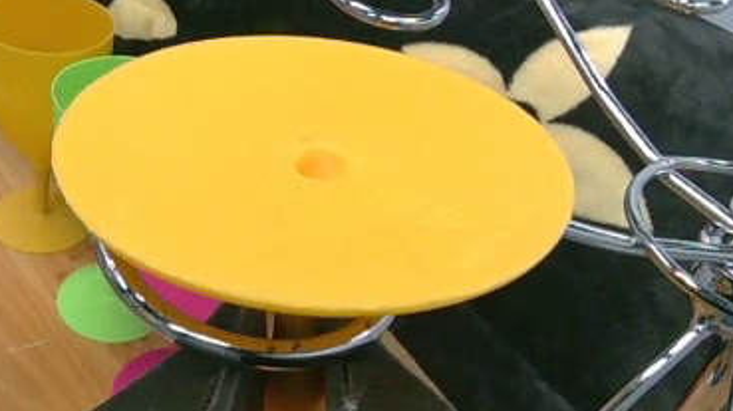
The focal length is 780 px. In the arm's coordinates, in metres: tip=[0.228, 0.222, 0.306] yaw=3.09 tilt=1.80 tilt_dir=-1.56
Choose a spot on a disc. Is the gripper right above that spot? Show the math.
Disc: at (271, 173)
Where the gripper would land: (296, 300)
Error right in the picture ≈ -0.012 m
Error up in the picture ≈ -0.019 m, after correcting for the viewing angle (in raw pixels, the point is above the landing spot)
Picture right, in the arm's axes = (cos(yaw), sin(yaw)) = (cos(3.09), sin(3.09)) = (-0.999, 0.052)
Picture up, in the arm's axes = (-sin(yaw), cos(yaw)) = (-0.052, -0.999)
Move = error right · picture right + error up · picture up = -0.012 · (-0.999, 0.052) + (-0.019) · (-0.052, -0.999) = (0.013, 0.018) m
Target = tip + move = (0.228, 0.222) + (0.013, 0.018) = (0.241, 0.240) m
Distance to move = √(0.013² + 0.018²) = 0.022 m
Lined up (within 0.02 m)? 0.022 ≥ 0.02, so no
